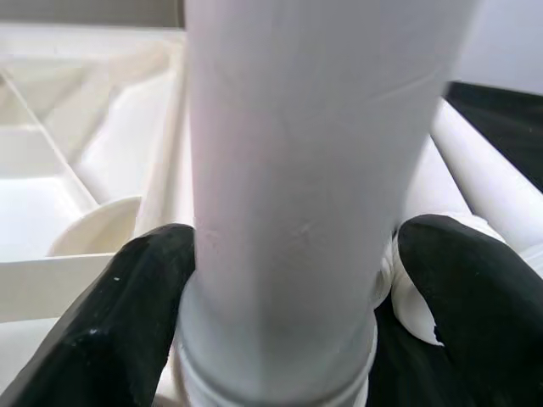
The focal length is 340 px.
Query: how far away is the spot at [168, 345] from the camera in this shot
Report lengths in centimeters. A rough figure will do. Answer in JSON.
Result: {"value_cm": 7}
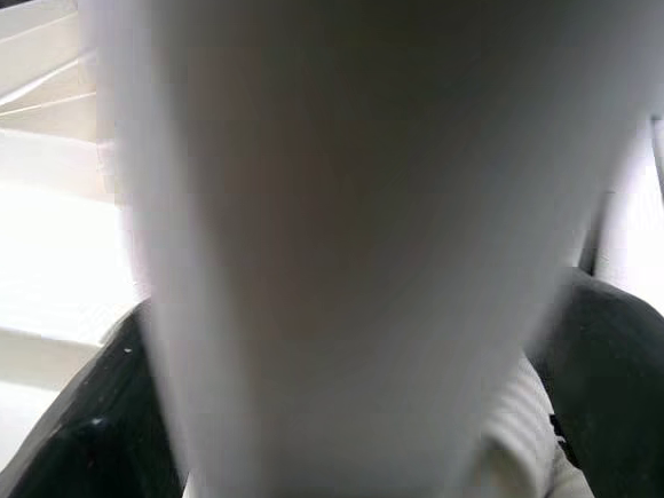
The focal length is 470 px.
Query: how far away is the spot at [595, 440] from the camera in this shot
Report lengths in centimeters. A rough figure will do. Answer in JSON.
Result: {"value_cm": 7}
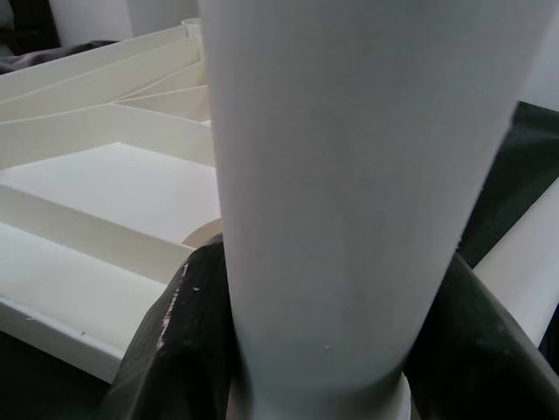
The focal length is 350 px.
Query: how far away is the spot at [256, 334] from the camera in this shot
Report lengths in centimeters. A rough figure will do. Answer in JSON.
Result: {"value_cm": 6}
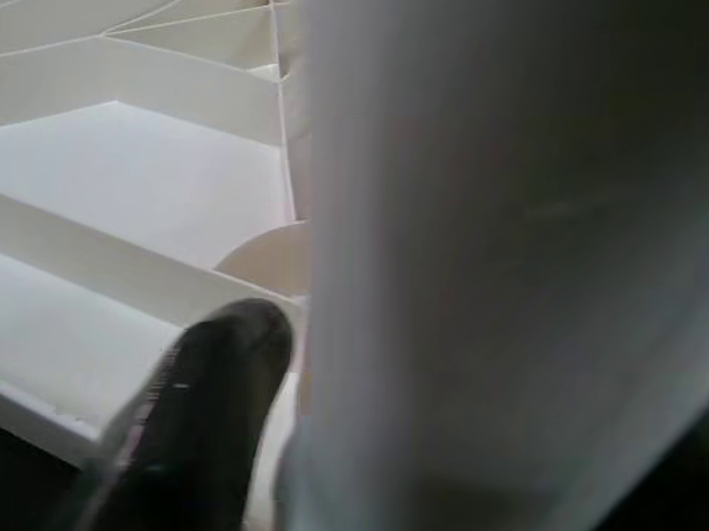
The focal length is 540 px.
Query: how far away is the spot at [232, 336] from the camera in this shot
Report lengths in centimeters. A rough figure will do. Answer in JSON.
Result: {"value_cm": 7}
